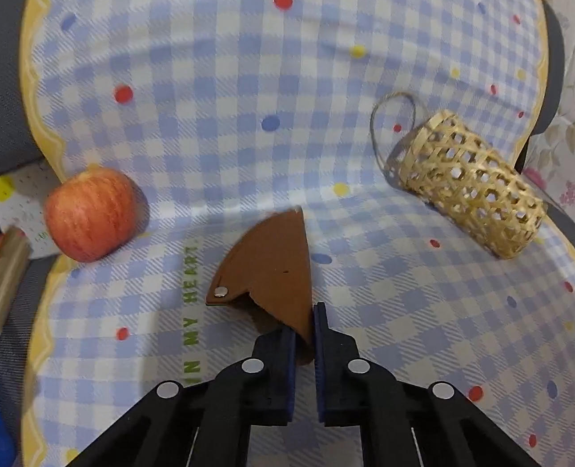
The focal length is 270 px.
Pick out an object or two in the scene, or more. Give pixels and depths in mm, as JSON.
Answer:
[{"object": "checked chair cloth", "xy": [221, 88], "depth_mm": 170}]

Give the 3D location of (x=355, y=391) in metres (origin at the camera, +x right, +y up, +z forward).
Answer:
(0.019, -0.046, 0.068)

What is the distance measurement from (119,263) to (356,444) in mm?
193

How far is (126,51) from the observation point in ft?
0.43

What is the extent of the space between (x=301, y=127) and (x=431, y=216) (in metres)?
0.14

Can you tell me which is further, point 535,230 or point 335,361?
point 535,230

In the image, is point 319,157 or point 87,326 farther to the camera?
point 319,157

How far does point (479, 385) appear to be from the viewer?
0.11 metres

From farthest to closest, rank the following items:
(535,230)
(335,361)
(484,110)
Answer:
(484,110) → (535,230) → (335,361)

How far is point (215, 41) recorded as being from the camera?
0.14 metres

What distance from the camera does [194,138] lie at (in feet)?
0.63

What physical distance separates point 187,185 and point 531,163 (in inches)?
27.31

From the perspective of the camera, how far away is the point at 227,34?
5.68 inches

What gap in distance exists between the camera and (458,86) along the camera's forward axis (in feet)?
0.69

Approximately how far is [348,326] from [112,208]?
0.577 feet

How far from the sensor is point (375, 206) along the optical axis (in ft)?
0.77

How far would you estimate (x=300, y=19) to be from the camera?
0.15 m

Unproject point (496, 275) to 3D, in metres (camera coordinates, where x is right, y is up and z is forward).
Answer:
(0.174, -0.033, 0.179)
